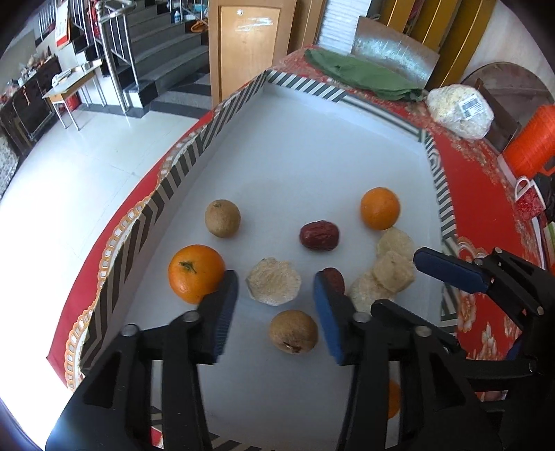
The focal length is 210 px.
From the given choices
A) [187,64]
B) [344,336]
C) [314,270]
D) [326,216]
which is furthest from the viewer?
[187,64]

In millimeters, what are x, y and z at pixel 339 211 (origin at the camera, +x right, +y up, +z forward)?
(53, 13, 171)

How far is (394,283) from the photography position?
116mm

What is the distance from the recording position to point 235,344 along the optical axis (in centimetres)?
11.8

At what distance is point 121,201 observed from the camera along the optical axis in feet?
3.282

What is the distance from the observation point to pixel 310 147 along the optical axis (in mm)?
200

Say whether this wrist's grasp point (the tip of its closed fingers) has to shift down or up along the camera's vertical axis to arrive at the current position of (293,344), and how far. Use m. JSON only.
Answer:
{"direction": "down", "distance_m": 0.028}

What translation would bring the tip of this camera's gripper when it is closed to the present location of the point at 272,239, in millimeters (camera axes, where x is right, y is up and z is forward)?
(-1, 26, 22)

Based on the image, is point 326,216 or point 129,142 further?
point 129,142

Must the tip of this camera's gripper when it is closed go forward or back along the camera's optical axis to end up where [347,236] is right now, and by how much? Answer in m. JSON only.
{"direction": "forward", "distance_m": 0.031}

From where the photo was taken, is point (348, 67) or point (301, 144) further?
point (348, 67)

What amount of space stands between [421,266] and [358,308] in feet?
0.177

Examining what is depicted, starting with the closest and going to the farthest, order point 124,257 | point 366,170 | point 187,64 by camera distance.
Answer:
point 124,257 < point 366,170 < point 187,64

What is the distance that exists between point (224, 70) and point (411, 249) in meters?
1.215

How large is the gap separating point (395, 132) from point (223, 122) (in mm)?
209

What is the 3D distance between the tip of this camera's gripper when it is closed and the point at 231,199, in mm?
73

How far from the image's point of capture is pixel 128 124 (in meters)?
1.305

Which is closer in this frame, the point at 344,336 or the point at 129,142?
the point at 344,336

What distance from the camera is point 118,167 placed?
1.106m

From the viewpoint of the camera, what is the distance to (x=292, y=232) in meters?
0.157

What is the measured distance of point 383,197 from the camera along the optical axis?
5.72 inches

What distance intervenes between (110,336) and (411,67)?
3.894ft

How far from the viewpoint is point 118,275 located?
100 millimetres

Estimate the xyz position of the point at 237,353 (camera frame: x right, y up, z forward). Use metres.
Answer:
(-0.024, -0.079, 0.115)

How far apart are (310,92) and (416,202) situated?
0.177 meters

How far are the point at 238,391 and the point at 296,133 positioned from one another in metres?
0.229

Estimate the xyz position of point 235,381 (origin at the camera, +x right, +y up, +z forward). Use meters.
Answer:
(-0.025, -0.097, 0.106)
